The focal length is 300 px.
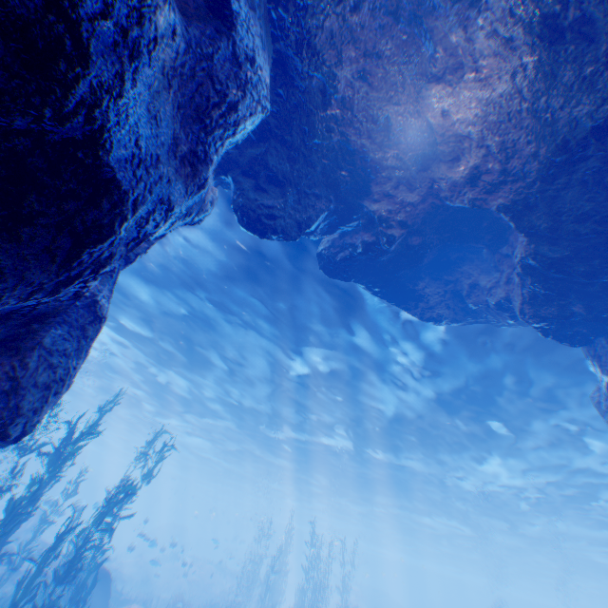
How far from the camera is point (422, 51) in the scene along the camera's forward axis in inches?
188

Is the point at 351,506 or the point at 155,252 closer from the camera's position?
the point at 155,252

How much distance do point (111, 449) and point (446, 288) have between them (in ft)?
220

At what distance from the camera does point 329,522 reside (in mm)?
52938

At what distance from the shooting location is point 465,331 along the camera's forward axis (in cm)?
1136

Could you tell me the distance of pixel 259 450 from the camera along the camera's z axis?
30609mm

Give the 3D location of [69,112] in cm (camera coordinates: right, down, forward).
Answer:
(-143, -117, 186)

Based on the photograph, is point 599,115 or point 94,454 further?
point 94,454

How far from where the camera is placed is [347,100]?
5148mm

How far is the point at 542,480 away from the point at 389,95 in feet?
79.0

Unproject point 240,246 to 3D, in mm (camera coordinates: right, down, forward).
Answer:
(-2318, -2109, 11156)

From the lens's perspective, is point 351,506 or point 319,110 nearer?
point 319,110

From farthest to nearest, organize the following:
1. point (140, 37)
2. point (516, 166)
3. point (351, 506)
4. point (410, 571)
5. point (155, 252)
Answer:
point (410, 571) → point (351, 506) → point (155, 252) → point (516, 166) → point (140, 37)

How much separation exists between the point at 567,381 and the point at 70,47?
52.9 feet

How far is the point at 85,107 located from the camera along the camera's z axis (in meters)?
1.91

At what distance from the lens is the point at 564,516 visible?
22.4 m

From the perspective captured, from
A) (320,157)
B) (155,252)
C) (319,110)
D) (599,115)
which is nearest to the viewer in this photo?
(599,115)

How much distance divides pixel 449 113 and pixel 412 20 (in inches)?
56.3

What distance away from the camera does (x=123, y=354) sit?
21.5 meters

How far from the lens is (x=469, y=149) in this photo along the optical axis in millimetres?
5117

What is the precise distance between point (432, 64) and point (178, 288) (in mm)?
12476

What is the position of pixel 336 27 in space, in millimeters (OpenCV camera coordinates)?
(462, -3904, 4285)

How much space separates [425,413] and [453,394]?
267 centimetres
